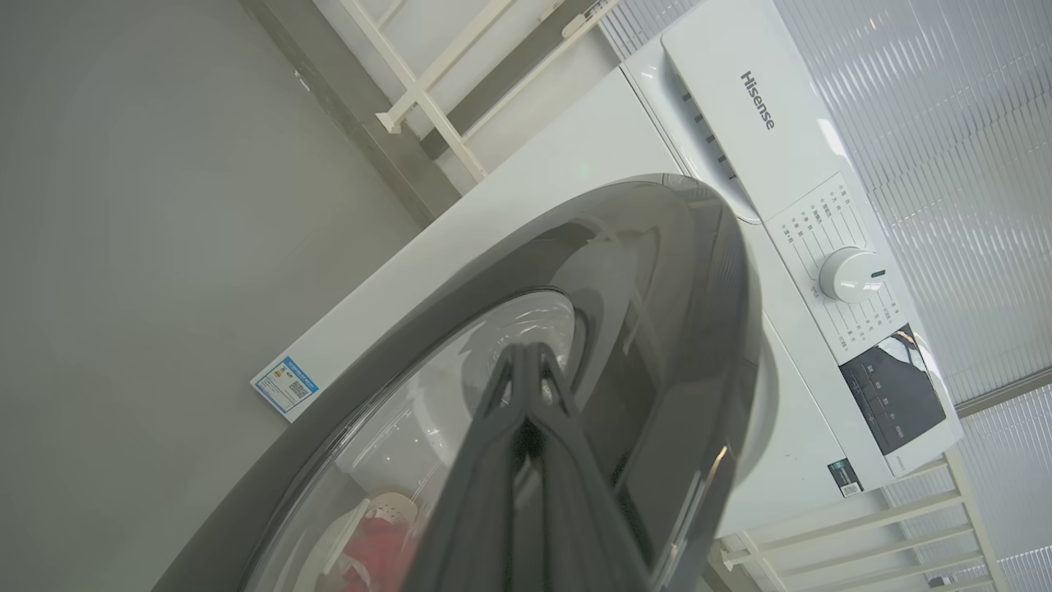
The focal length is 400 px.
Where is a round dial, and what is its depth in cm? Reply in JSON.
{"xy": [852, 268], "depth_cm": 37.6}
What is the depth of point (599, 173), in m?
0.347
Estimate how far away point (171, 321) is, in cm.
56.6
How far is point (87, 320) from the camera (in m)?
0.483
